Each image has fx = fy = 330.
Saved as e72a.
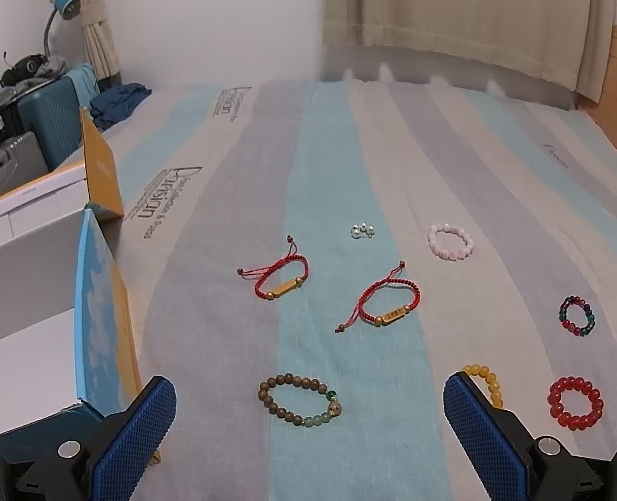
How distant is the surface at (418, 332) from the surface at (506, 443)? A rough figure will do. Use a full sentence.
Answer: Taking depth into account, the surface at (506, 443) and the surface at (418, 332) are 26 centimeters apart.
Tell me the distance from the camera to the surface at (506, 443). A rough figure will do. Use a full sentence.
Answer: Looking through the camera, the surface at (506, 443) is about 6 centimeters away.
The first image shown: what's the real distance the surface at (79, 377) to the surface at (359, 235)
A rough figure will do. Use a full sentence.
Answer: Measured in 3D, the distance from the surface at (79, 377) to the surface at (359, 235) is 36 centimeters.
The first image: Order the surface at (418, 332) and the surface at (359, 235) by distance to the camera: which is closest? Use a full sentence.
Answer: When the surface at (418, 332) and the surface at (359, 235) are compared by distance to the camera, the closer is the surface at (418, 332).
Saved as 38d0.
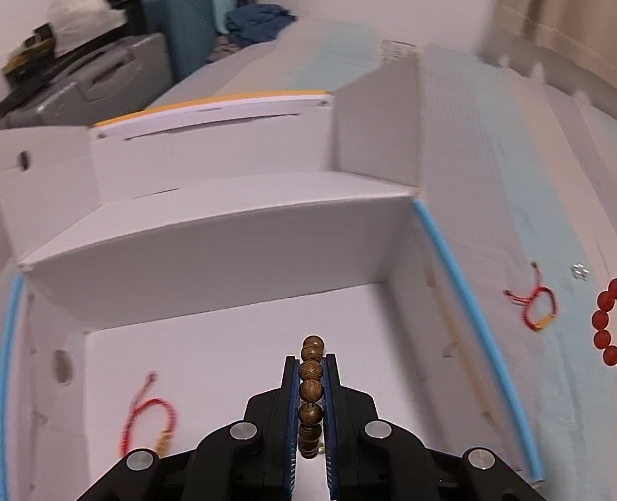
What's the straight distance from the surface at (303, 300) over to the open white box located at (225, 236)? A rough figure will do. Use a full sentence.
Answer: The open white box located at (225, 236) lies at a distance from the surface at (303, 300) of about 12 centimeters.
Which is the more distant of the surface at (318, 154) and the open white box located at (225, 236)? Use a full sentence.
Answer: Of the surface at (318, 154) and the open white box located at (225, 236), the more distant from the viewpoint is the surface at (318, 154).
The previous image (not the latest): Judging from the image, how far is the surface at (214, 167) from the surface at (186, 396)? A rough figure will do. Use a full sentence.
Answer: The vector from the surface at (214, 167) to the surface at (186, 396) has a length of 48 centimeters.
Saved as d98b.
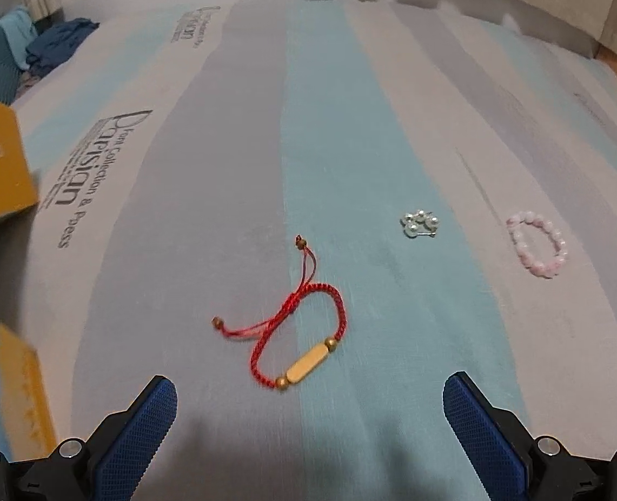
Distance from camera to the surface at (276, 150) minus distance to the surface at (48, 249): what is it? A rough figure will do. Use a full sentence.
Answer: Seen from the camera, the surface at (276, 150) lies further off than the surface at (48, 249) by about 9 centimeters.
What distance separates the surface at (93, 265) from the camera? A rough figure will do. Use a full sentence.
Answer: The range from the camera to the surface at (93, 265) is 22 centimeters.
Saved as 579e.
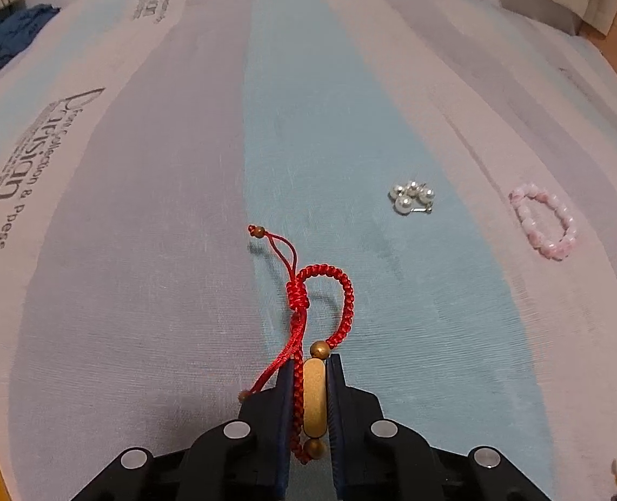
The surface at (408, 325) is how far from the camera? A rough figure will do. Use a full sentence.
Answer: Relative to the camera, the surface at (408, 325) sits at a depth of 16 centimeters.
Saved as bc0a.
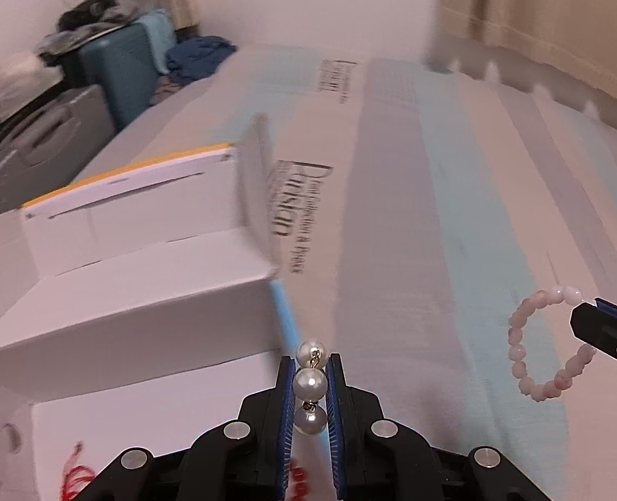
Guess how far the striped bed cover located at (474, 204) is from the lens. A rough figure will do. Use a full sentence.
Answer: The striped bed cover located at (474, 204) sits 52 centimeters from the camera.
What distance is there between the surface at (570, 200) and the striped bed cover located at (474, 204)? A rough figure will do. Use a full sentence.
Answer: The real-world distance between the surface at (570, 200) and the striped bed cover located at (474, 204) is approximately 30 centimeters.
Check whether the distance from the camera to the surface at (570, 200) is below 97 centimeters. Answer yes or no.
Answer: yes
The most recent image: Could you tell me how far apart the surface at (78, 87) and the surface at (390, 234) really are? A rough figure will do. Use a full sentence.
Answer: Taking depth into account, the surface at (78, 87) and the surface at (390, 234) are 91 centimeters apart.
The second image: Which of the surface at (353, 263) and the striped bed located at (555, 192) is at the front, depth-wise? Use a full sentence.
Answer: Between the surface at (353, 263) and the striped bed located at (555, 192), the one more in the foreground is the surface at (353, 263).
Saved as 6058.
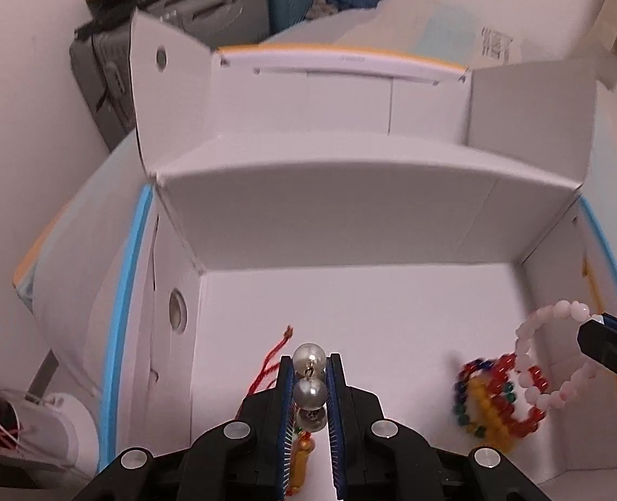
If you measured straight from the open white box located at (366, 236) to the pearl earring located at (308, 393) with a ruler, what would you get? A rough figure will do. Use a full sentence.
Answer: Going straight from the open white box located at (366, 236) to the pearl earring located at (308, 393) covers 18 centimeters.
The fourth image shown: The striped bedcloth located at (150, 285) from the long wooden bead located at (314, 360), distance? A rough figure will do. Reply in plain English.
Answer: Straight-line distance, the striped bedcloth located at (150, 285) to the long wooden bead located at (314, 360): 10 centimeters.
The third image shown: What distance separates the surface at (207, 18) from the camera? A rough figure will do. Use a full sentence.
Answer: The photo places the surface at (207, 18) at a depth of 67 centimeters.
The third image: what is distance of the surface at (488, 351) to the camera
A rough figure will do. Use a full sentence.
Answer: In camera coordinates, the surface at (488, 351) has a depth of 19 centimeters.
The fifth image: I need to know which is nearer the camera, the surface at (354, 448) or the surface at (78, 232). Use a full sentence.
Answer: The nearer to the camera, of the surface at (354, 448) and the surface at (78, 232), is the surface at (354, 448).
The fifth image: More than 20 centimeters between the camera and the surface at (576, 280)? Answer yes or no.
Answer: yes
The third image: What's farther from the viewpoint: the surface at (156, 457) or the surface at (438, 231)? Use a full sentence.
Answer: Between the surface at (438, 231) and the surface at (156, 457), the one that lies farther from the camera is the surface at (438, 231).
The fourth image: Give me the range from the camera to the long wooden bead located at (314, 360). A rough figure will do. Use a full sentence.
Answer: The distance between the lens and the long wooden bead located at (314, 360) is 11 centimeters.
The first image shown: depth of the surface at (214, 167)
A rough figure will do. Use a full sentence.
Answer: Looking through the camera, the surface at (214, 167) is about 64 centimeters away.
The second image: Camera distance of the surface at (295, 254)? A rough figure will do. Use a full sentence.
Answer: The distance from the camera to the surface at (295, 254) is 28 centimeters.
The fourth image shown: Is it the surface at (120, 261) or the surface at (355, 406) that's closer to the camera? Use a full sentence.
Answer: Looking at the surface at (120, 261) and the surface at (355, 406), what sits nearer the lens is the surface at (355, 406).
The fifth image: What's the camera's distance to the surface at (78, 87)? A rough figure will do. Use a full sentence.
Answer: Along the camera's viewing axis, the surface at (78, 87) is 69 centimeters out.
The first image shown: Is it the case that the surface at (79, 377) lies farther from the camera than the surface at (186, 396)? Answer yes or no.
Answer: no
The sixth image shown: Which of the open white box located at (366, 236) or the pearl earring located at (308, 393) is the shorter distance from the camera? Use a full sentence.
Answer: The open white box located at (366, 236) and the pearl earring located at (308, 393) differ in depth, and the closer of them is the pearl earring.
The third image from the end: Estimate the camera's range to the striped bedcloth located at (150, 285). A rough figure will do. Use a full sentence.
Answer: The depth of the striped bedcloth located at (150, 285) is 16 centimeters.
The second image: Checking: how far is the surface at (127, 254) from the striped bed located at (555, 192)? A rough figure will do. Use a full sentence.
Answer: Measured in 3D, the distance from the surface at (127, 254) to the striped bed located at (555, 192) is 68 centimeters.
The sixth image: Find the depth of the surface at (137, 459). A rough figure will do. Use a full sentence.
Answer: Measured from the camera, the surface at (137, 459) is 6 centimeters away.
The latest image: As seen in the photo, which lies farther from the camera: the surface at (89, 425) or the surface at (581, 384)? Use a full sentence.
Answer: Checking the surface at (89, 425) against the surface at (581, 384), the farther from the camera turns out to be the surface at (89, 425).
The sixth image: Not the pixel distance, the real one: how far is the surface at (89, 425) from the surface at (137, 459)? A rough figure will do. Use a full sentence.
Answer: The actual distance between the surface at (89, 425) and the surface at (137, 459) is close to 89 centimeters.
